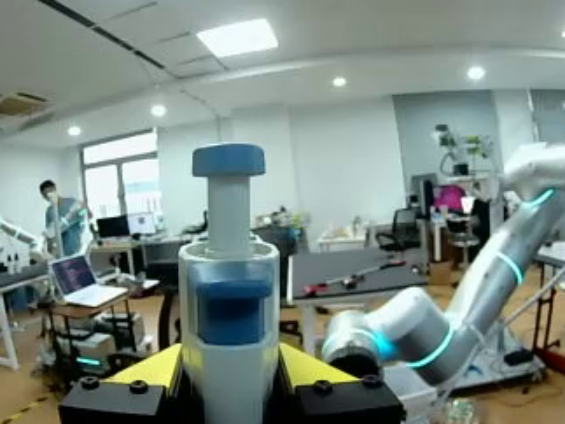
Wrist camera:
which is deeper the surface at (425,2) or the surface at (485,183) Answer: I think the surface at (425,2).
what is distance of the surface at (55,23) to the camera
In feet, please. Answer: About 6.6 feet from the camera.
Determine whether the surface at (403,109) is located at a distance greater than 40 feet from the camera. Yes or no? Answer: no
